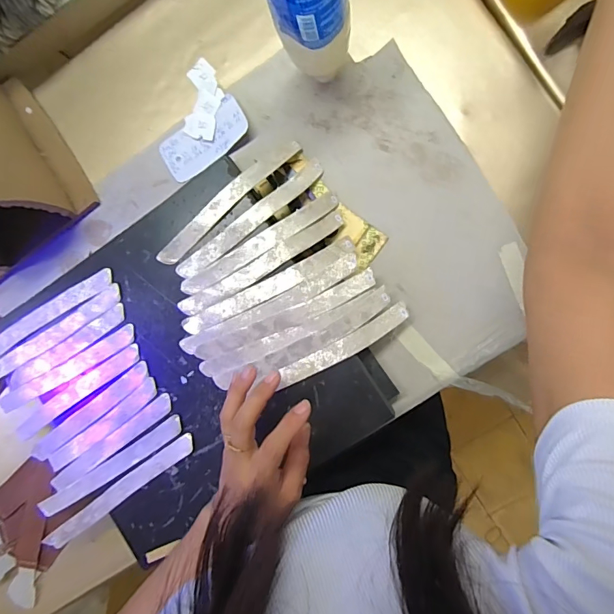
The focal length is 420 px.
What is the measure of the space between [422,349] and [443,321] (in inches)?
1.41

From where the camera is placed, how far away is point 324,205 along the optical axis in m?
0.430

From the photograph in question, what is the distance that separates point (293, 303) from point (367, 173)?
16.4 centimetres

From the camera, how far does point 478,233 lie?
16.55 inches

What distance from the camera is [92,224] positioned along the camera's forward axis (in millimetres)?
473

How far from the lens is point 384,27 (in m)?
0.440

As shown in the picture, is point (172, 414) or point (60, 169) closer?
point (172, 414)

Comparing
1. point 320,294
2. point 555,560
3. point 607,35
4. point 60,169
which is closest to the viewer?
point 555,560

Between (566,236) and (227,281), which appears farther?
(227,281)

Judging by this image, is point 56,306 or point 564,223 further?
point 56,306

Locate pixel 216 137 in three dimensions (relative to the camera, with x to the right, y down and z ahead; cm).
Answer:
(-9.8, -18.4, 45.3)

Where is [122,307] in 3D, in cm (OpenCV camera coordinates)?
(-18.8, 0.1, 42.7)

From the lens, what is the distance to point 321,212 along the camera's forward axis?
427 millimetres

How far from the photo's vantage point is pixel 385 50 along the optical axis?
1.441ft

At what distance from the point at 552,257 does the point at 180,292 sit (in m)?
0.324

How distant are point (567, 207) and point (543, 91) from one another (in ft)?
0.623

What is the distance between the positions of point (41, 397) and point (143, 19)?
1.428ft

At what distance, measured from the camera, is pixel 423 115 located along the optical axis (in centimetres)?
43.1

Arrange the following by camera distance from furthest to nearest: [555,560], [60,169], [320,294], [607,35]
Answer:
[60,169] → [320,294] → [607,35] → [555,560]

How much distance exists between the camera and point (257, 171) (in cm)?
42.1

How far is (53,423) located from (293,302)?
283mm

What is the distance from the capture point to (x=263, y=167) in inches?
16.79

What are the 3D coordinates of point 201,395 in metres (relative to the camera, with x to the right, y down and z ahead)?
(-0.105, 0.089, 0.419)
